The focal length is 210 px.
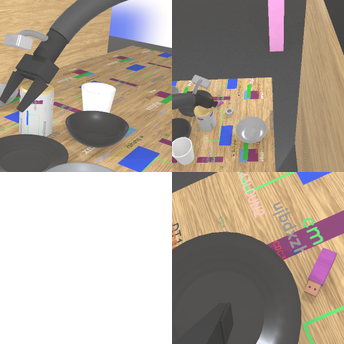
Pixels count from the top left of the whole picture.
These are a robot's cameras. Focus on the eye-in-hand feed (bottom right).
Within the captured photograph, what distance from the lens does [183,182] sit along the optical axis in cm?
125.9

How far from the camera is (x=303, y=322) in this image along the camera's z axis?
189 mm

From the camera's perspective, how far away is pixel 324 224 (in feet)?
0.713

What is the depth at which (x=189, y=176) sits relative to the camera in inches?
49.82

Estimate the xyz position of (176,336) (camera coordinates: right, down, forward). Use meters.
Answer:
(-0.077, 0.076, 0.214)

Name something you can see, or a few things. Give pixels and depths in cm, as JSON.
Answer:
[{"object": "plate", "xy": [211, 283], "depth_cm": 22.4}, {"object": "plug", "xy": [320, 272], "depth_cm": 19.4}]

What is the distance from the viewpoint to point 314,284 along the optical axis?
0.193m

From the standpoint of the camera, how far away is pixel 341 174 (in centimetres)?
23.3

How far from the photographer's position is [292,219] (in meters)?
0.230

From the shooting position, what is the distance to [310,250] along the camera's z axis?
21.2 centimetres
